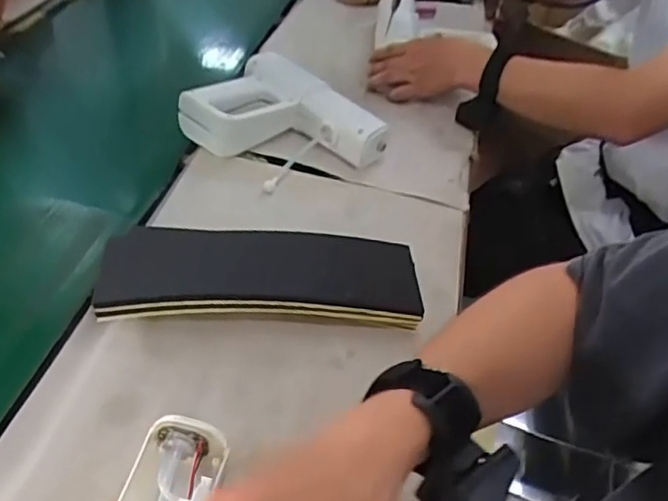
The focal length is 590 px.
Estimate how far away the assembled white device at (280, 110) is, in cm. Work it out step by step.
Opposite edges: (177, 108), (388, 126)
Actual size ≈ 26.1 cm
Size in the image = √((388 - 177)² + (126 - 108)²) = 212 px
Depth = focal length · actual size / size in the image = 590 · 26.1 / 212 = 72.6 cm
